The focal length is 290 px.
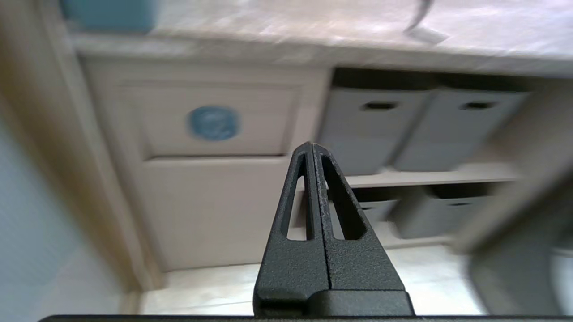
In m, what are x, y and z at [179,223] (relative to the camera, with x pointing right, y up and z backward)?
(-0.293, -0.160, -0.802)

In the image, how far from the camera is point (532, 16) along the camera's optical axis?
25.94 inches

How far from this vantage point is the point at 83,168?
540 mm

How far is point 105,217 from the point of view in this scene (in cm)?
65.1

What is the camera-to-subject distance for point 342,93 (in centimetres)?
58.8

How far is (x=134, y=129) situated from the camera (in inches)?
21.45

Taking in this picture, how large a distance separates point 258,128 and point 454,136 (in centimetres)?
52.0

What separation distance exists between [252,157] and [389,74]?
35.7 centimetres

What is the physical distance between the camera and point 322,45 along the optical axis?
0.438 meters

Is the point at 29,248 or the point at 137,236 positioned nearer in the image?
the point at 29,248

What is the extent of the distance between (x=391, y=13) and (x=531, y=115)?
63.9 cm

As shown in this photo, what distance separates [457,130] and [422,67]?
328 mm

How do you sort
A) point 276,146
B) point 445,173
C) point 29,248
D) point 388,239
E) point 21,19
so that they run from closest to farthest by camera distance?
point 21,19 < point 29,248 < point 276,146 < point 445,173 < point 388,239

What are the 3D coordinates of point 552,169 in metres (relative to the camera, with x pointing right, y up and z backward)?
(0.758, -0.013, -0.818)

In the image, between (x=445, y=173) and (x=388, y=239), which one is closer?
(x=445, y=173)

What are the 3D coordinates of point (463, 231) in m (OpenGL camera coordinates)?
(0.706, -0.264, -1.150)

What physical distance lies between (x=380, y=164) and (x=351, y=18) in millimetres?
419

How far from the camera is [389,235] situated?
1.189 m

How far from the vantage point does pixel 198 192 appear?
2.332ft

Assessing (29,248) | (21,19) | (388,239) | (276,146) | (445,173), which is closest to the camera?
(21,19)

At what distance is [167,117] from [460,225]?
1155 millimetres

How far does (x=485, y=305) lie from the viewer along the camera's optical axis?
1.043 m

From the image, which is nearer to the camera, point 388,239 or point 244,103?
point 244,103
